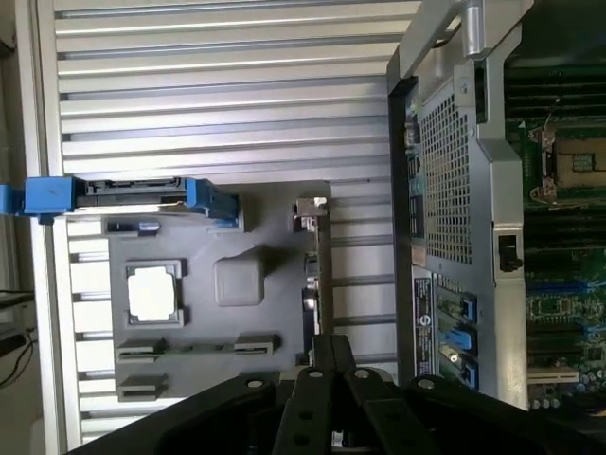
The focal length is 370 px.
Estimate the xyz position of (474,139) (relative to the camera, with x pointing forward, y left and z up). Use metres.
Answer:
(0.214, -0.100, 0.053)

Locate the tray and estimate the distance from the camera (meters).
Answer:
(237, 283), 0.224 meters

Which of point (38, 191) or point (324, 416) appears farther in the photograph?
point (38, 191)

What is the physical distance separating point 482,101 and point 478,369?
0.515 feet

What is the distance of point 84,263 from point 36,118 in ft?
0.492

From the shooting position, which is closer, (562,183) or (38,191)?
(38,191)

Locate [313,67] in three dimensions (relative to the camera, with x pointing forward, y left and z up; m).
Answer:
(0.367, -0.011, 0.162)

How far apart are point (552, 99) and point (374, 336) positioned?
28.1 centimetres

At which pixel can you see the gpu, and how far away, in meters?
(317, 276), 0.290 meters

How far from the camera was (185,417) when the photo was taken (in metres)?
0.086

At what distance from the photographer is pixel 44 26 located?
36.6 cm

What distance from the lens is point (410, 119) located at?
0.335 metres

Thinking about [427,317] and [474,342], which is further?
[427,317]

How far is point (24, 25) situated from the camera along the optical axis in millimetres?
363

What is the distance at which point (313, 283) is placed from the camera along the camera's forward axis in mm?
293

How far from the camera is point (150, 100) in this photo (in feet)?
1.210

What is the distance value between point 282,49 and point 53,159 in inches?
9.94

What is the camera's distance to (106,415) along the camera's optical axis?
373 mm

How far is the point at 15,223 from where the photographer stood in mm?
1243
